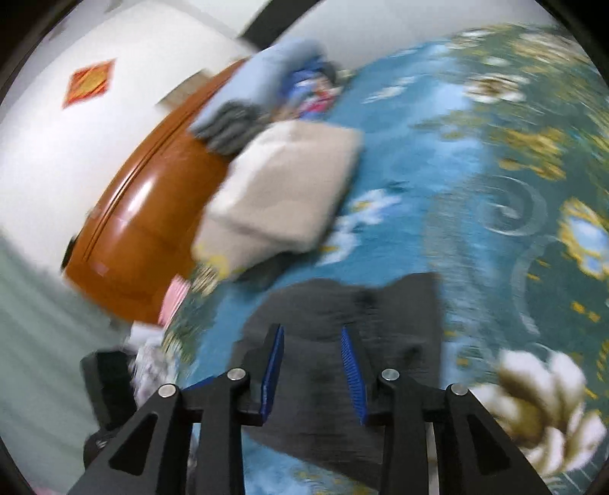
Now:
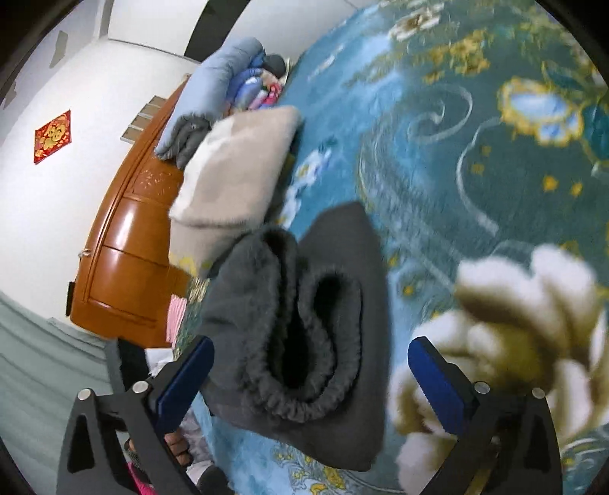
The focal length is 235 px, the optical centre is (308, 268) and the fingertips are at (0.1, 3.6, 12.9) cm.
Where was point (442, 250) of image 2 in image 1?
[493, 336]
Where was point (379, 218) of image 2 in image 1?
[442, 290]
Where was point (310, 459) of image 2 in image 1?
[339, 481]
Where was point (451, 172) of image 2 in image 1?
[511, 270]
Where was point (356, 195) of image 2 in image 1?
[423, 259]
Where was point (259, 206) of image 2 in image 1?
[313, 229]
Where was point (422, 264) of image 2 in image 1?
[475, 343]
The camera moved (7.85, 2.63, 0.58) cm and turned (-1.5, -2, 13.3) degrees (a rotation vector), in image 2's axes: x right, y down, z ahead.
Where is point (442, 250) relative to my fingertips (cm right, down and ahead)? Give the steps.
In image 1: (493, 336)
Lens distortion: too large to triangulate
Depth by eye: about 13.0 cm
Right of the camera: about 8.4 cm
Down from the camera: about -1.1 cm
From the fingertips = (right, down, depth) - fingertips = (8.4, -1.1, 13.0) - (0.1, 3.6, 12.9) = (8.3, -4.7, 0.1) cm
Would closing now pinch that exact spot? no
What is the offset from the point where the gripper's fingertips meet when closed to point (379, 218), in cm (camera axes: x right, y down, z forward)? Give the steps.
In image 1: (442, 290)
Lens distortion: too large to triangulate
Depth by eye: about 18.6 cm
Right of the camera: about 5.9 cm
Down from the camera: about -4.2 cm
From the fingertips = (right, down, depth) - fingertips = (5.9, -4.2, 18.6) - (0.1, 3.6, 12.9) = (5.8, -7.8, 5.7) cm
Would closing now pinch that exact spot? no
